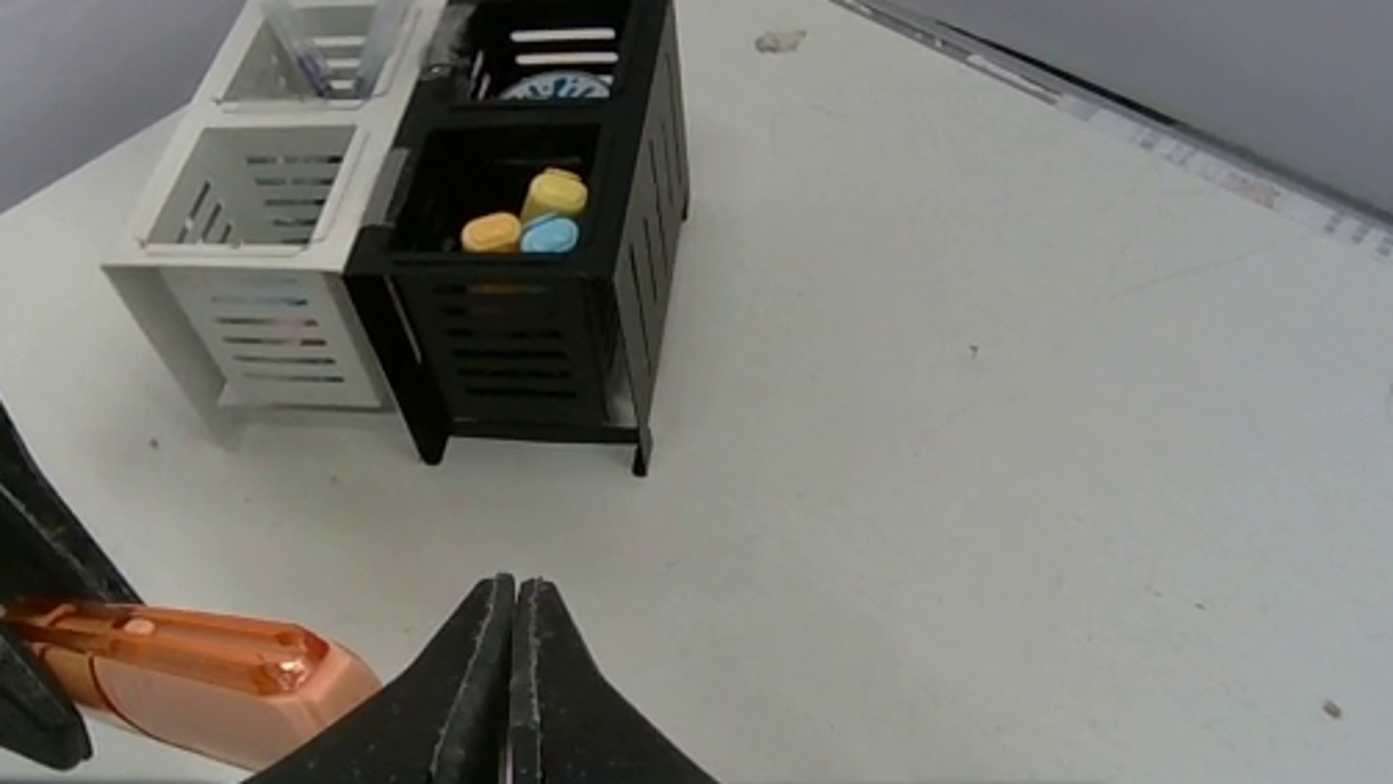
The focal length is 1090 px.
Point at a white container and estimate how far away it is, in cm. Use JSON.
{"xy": [231, 261], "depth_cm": 43.0}
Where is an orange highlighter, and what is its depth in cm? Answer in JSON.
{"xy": [236, 691], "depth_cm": 14.2}
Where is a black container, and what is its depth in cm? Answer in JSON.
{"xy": [494, 344], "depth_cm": 45.3}
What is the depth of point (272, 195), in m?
0.51
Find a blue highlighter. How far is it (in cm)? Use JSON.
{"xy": [549, 234], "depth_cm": 41.0}
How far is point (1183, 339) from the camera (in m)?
0.50
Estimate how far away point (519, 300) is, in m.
0.43
